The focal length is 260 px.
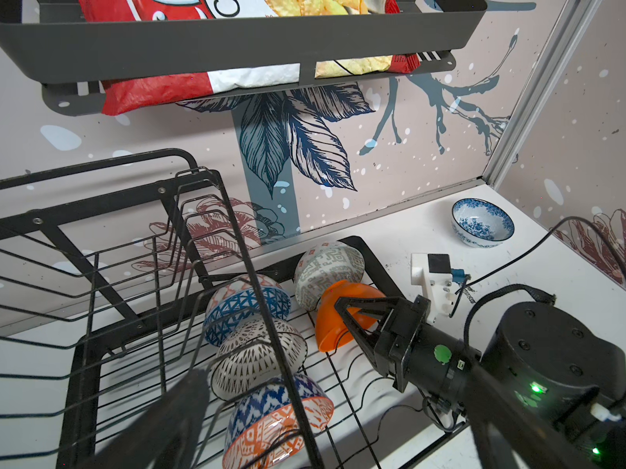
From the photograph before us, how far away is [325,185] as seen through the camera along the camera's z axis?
1.787ft

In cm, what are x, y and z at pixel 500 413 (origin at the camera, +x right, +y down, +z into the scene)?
(5.4, 4.8, 7.2)

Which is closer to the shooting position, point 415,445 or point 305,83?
point 305,83

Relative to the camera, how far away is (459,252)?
52.2 cm

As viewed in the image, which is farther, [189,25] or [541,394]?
[189,25]

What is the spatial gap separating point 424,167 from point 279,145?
36.7 cm

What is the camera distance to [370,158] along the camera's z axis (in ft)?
1.794

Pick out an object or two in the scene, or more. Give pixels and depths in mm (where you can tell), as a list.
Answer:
- grey-green bowl (325, 268): 453 mm
- black wire dish rack (81, 227)
- plain orange bowl (337, 324)
- red-orange patterned bowl (277, 422): 244 mm
- blue triangle bowl (244, 308): 337 mm
- white black-lattice bowl (256, 357): 316 mm

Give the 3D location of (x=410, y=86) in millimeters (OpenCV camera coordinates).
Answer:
(184, -260, 474)

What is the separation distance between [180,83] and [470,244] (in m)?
0.536

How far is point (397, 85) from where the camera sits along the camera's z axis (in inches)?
18.18

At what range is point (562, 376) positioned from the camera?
0.489 feet

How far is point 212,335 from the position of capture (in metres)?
0.346

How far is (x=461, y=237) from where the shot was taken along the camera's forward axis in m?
0.509

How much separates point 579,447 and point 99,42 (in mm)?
400

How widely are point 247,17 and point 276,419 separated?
12.01 inches

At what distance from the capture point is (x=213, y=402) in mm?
353

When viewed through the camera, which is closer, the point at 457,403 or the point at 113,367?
the point at 457,403
